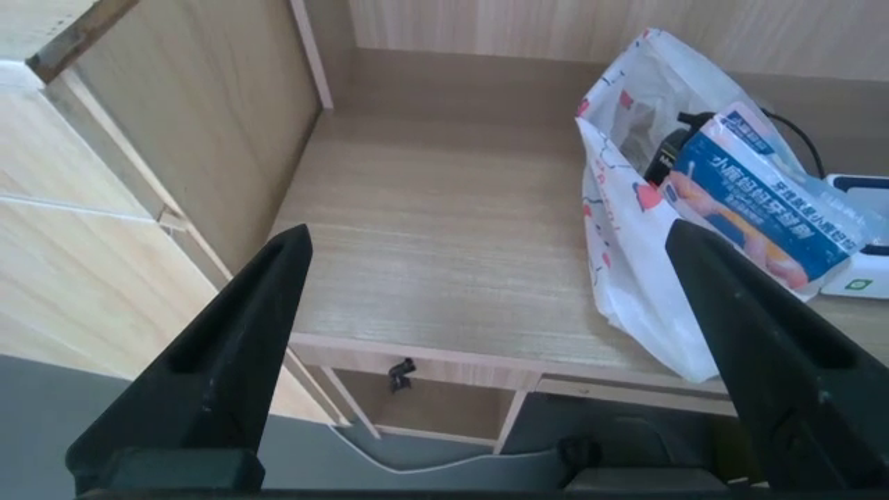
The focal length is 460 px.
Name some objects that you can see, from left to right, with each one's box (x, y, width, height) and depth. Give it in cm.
1. wooden cabinet: [0, 0, 319, 378]; 36.1 cm
2. small black object: [65, 225, 248, 269]; 7.5 cm
3. wooden cabinet: [272, 0, 617, 450]; 55.8 cm
4. small black object: [388, 358, 29, 35]; 49.1 cm
5. white plastic bag: [576, 29, 180, 353]; 55.8 cm
6. small black object: [643, 129, 47, 57]; 46.1 cm
7. small black object: [667, 221, 222, 271]; 7.8 cm
8. blue product package: [670, 103, 197, 186]; 38.2 cm
9. small black object: [676, 111, 39, 36]; 42.7 cm

